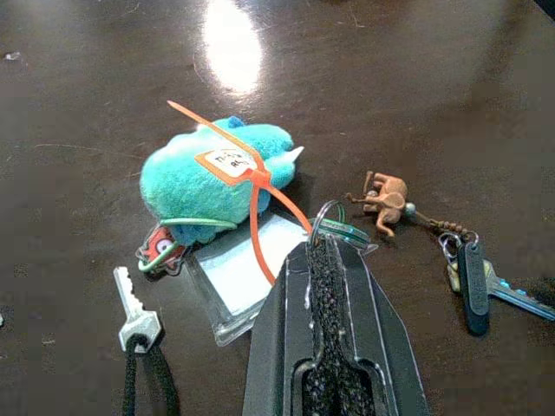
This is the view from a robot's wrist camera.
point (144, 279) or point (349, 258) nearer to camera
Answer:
point (349, 258)
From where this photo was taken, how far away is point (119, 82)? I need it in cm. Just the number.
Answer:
30.5
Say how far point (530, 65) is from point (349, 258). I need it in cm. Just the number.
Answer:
26.7
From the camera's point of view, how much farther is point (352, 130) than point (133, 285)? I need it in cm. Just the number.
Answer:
4.5
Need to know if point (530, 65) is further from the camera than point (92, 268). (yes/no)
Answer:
yes
